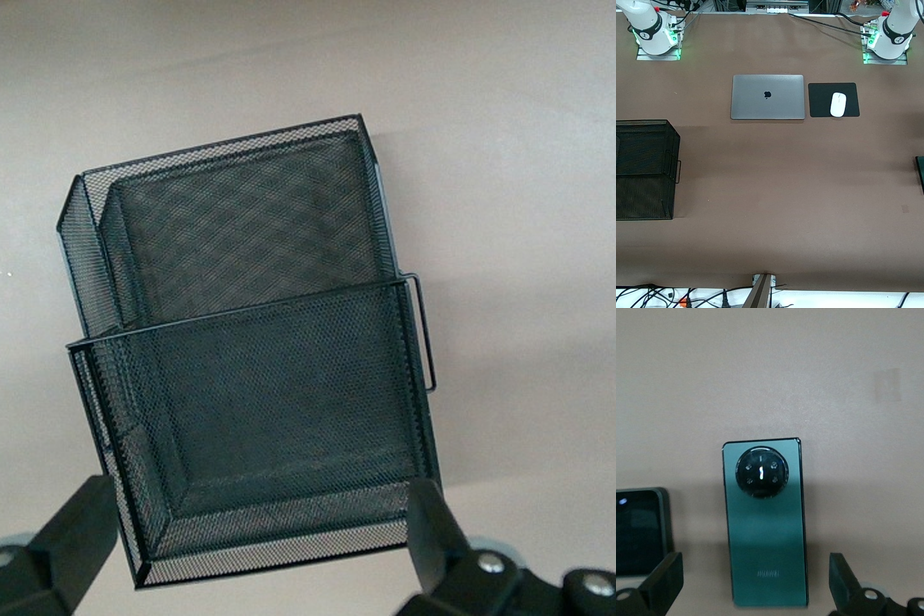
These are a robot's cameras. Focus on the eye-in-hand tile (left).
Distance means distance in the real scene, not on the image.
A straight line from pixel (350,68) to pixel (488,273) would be 9 in long.
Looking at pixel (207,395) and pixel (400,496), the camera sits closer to pixel (400,496).
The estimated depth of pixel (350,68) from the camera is 18 in.
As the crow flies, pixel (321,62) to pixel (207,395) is 14 in.
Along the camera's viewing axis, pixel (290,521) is 17 in out.
